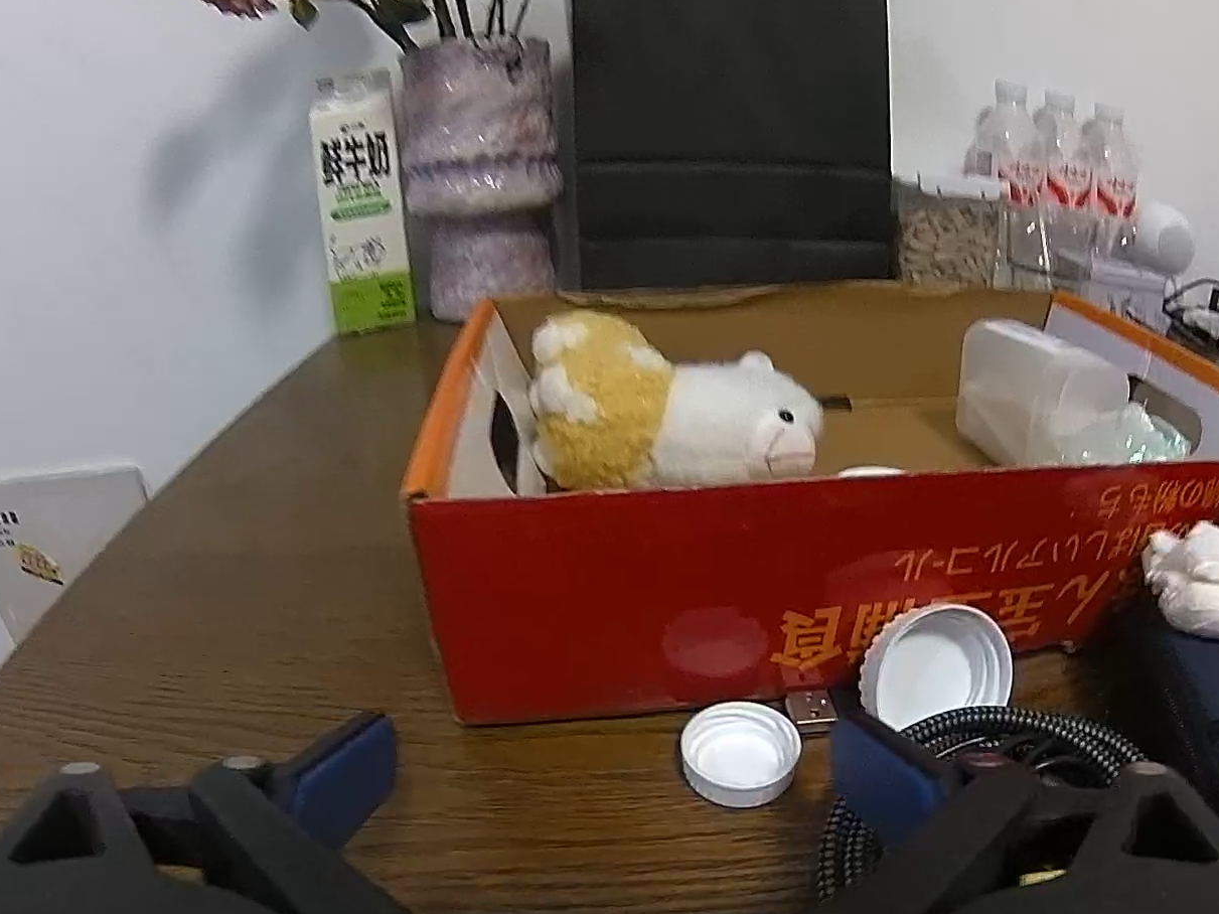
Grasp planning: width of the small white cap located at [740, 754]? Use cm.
3.1 cm
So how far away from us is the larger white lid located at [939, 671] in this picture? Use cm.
18.3 cm
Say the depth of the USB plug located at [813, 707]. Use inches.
7.9 in
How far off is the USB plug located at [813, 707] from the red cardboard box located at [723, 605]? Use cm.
4.4 cm
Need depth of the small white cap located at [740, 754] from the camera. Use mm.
183 mm
